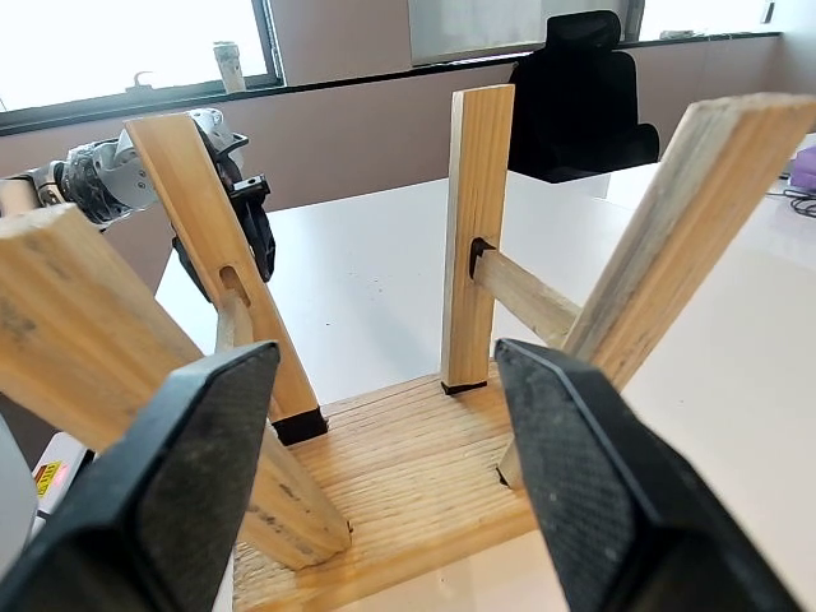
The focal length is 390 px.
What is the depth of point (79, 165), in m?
0.351
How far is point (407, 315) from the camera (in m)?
0.454
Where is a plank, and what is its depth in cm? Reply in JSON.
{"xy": [482, 111], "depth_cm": 20.2}
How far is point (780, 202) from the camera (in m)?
0.602
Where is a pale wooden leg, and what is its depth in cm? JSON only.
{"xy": [83, 379], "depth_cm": 9.6}
